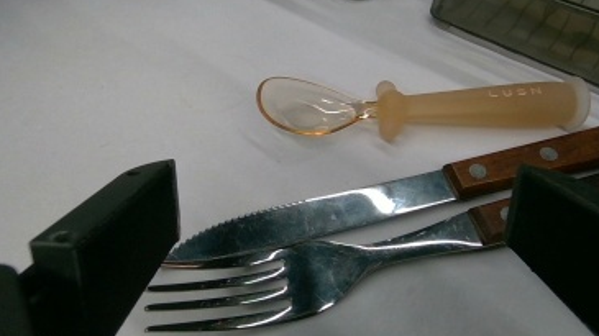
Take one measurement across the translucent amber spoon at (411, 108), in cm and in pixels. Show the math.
Real size ≈ 13.2 cm
Edges: (260, 108), (588, 110)
Size in pixels = √((588 − 260)² + (110 − 108)²) = 328 px
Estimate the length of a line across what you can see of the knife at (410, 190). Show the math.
Real size ≈ 1.3 cm
Edges: (407, 177), (415, 211)
Size in pixels = √((415 − 407)² + (211 − 177)²) = 35 px
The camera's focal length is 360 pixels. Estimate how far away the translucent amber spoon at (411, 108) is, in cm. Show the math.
Depth = focal length × real size ÷ size in pixels = 360 × 13.2 ÷ 328 = 14.5 cm
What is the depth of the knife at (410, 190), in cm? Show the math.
Depth = focal length × real size ÷ size in pixels = 360 × 1.3 ÷ 35 = 13.4 cm
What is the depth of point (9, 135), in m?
0.163
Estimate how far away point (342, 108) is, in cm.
15.8
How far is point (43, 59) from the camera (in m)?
0.194
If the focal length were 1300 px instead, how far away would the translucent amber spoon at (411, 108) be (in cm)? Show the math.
Depth = focal length × real size ÷ size in pixels = 1300 × 13.2 ÷ 328 = 52.3 cm
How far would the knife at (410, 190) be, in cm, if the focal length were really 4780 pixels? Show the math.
Depth = focal length × real size ÷ size in pixels = 4780 × 1.3 ÷ 35 = 177.5 cm
